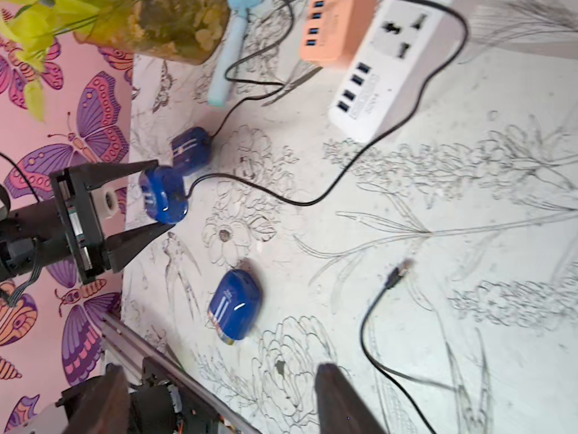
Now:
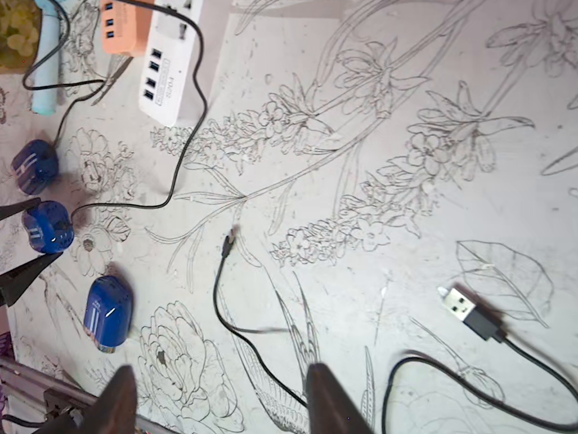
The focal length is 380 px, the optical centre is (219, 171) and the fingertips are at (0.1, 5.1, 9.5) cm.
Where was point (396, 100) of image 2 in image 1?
out of view
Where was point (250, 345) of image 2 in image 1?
[400, 390]
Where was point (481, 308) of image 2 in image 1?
out of view
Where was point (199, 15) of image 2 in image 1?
[429, 37]
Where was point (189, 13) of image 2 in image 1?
[416, 34]
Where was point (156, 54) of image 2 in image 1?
[362, 68]
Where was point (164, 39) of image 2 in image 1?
[377, 55]
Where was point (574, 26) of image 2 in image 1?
out of view
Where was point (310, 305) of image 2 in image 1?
[491, 371]
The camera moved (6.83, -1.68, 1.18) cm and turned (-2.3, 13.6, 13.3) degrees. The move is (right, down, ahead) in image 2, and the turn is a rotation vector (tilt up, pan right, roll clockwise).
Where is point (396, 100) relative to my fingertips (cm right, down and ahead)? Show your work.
Match in image 1: out of view, so can't triangulate
Depth ≈ 21.6 cm
Right of the camera ≈ 10.1 cm
Down from the camera ≈ -3.8 cm
Offset = (right, down, depth) - fingertips = (10.1, -3.8, 21.6) - (0.1, 5.1, 9.5) = (10.0, -8.9, 12.1) cm
Between the fingers? no
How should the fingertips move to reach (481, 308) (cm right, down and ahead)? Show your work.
Match in image 1: out of view, so can't triangulate
Depth ≈ 19.8 cm
Right of the camera ≈ 13.7 cm
Down from the camera ≈ 6.7 cm
Offset = (right, down, depth) - fingertips = (13.7, 6.7, 19.8) - (0.1, 5.1, 9.5) = (13.6, 1.6, 10.3) cm
Between the fingers? no
